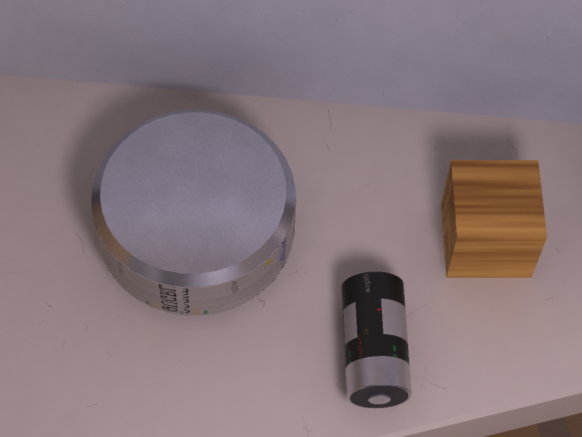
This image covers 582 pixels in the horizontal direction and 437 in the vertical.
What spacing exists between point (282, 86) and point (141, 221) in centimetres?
10.5

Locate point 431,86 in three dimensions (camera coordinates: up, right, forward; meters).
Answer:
(0.059, 0.063, 0.631)

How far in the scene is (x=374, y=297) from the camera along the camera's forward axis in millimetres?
572

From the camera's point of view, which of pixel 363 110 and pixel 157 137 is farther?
pixel 363 110

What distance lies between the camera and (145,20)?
60.6 cm

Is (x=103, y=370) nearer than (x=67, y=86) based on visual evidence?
Yes

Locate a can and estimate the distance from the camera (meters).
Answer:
(194, 211), 0.579 meters

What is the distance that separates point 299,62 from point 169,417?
166 mm

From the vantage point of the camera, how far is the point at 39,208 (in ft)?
2.029

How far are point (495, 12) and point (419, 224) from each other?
99mm

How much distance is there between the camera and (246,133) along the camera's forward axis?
0.598 metres

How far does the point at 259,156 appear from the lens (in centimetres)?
59.3

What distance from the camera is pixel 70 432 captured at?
569 millimetres

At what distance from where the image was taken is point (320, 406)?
0.577 metres

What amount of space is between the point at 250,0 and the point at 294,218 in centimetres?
9.3

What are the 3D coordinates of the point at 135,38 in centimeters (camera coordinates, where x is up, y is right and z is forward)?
(7.9, -6.8, 61.8)

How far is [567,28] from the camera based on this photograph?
585 mm

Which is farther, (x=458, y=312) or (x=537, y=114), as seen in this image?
(x=537, y=114)
